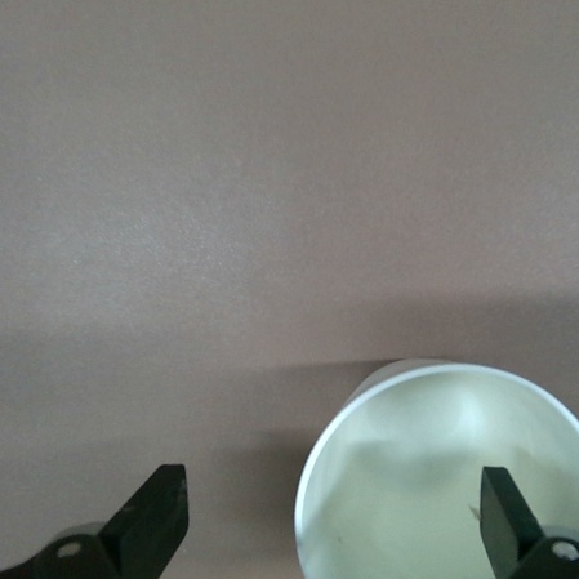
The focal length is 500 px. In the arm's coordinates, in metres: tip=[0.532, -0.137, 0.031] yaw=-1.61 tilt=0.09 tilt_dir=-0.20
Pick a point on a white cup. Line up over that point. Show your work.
White cup: at (388, 538)
Spot straight below the gripper: (333, 495)
Gap right in the image: about 0.019 m
Gap up in the image: about -0.019 m
Image right, in the arm's axes = (cos(yaw), sin(yaw)) = (cos(-1.61), sin(-1.61)) = (-0.039, -0.999)
Image up, in the arm's axes = (-sin(yaw), cos(yaw)) = (0.999, -0.039)
Move = gap right * image right + gap up * image up = 0.019 * (-0.039, -0.999) + (-0.019) * (0.999, -0.039) = (-0.020, -0.018) m
New position = tip + move = (0.532, -0.137) + (-0.020, -0.018) = (0.512, -0.155) m
Length of the move = sqrt((-0.020)^2 + (-0.018)^2) = 0.027 m
Already lined up (within 0.02 m)? 0.027 >= 0.02, so no
